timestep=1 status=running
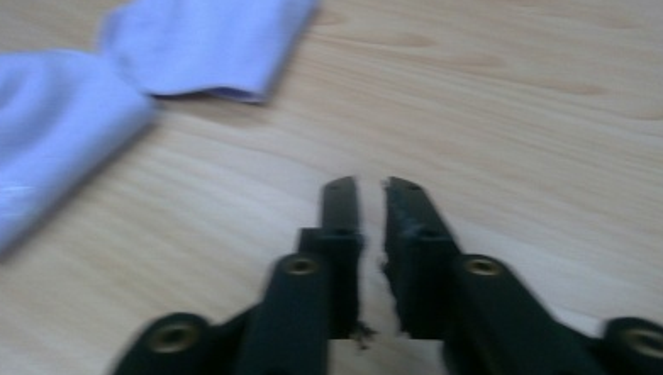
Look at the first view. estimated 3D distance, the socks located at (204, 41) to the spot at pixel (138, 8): 0.046 metres
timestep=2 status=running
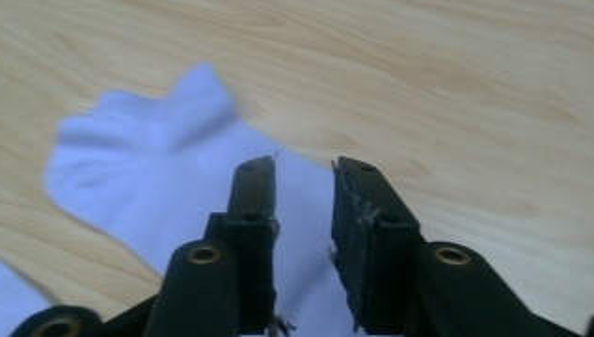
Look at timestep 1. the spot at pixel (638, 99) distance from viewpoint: 0.171 metres
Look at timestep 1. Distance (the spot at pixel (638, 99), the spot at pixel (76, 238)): 0.250 metres
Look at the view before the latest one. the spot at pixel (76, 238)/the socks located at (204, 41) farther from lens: The socks located at (204, 41)
